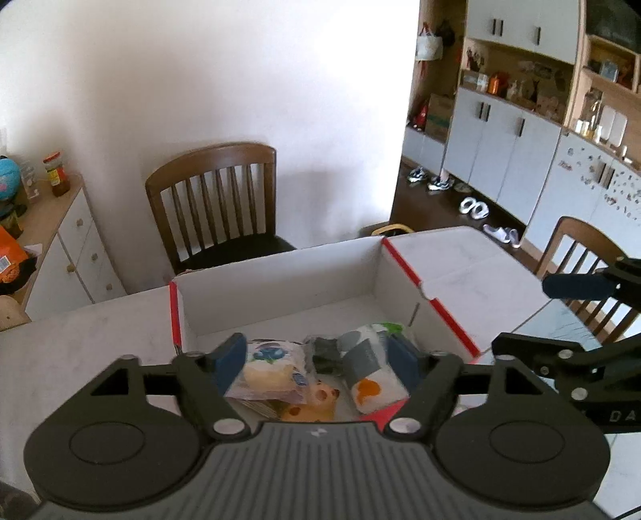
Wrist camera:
Prompt: what's the real distance the surface at (342, 145) to the surface at (350, 90)
Roughly is fine.
Response: 23 cm

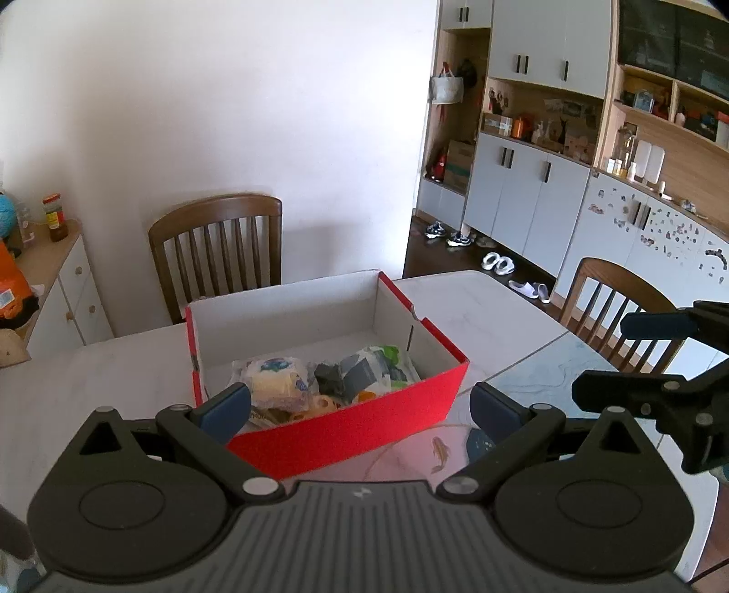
Prompt: what's the real distance the surface at (385, 245) to the surface at (521, 60)
Roughly is fine.
Response: 182 cm

